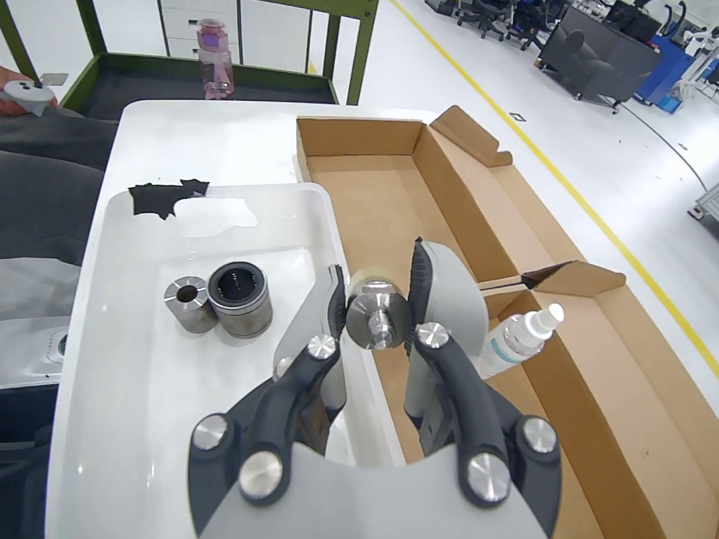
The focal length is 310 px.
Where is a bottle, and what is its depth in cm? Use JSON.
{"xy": [518, 336], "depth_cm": 26.6}
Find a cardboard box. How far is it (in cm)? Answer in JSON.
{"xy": [665, 524], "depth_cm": 23.2}
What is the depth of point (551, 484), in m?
0.061
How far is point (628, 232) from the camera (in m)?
1.778
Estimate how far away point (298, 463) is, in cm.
6.0
